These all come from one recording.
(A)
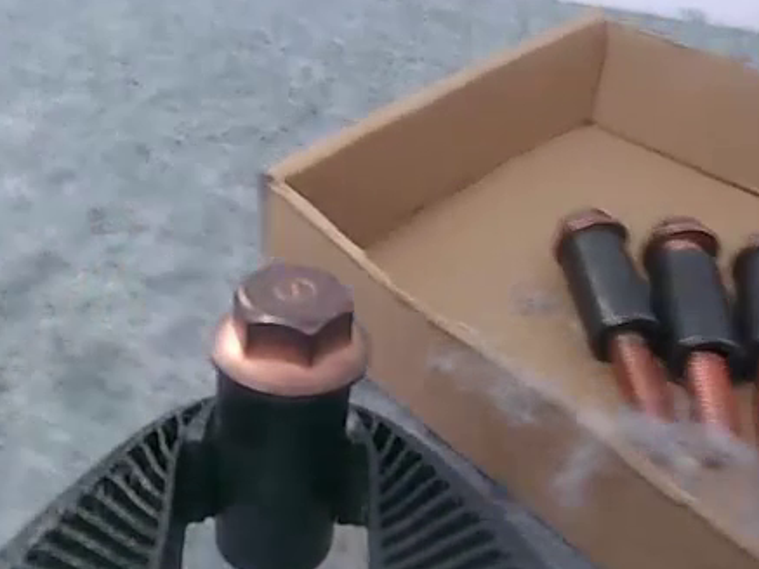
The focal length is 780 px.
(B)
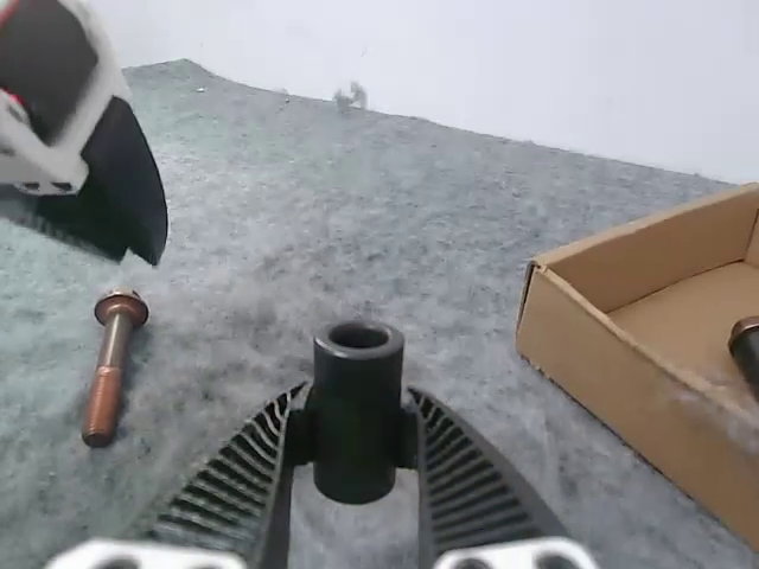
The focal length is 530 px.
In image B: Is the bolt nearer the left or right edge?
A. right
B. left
B
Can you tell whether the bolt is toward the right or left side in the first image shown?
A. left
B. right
B
